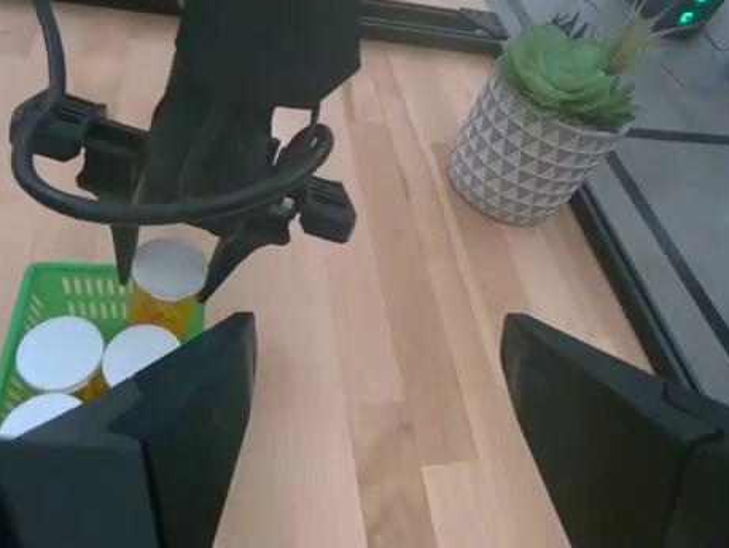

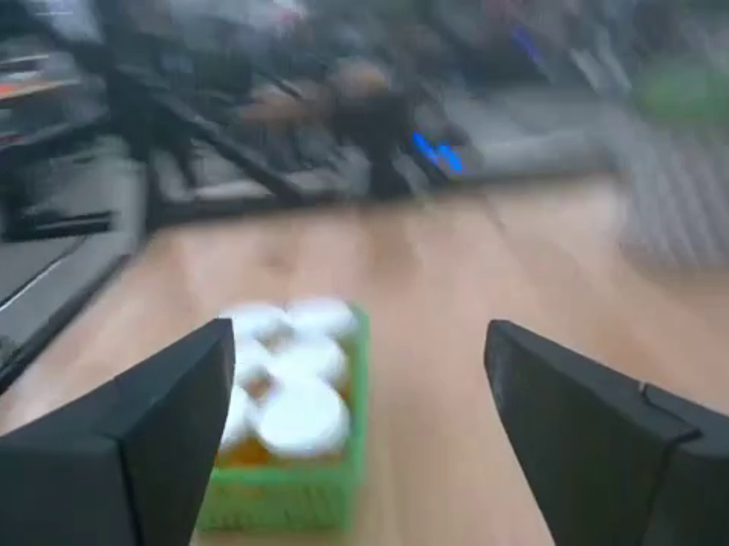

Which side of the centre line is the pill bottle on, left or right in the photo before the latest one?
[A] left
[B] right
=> A
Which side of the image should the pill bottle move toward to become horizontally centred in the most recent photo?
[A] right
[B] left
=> A
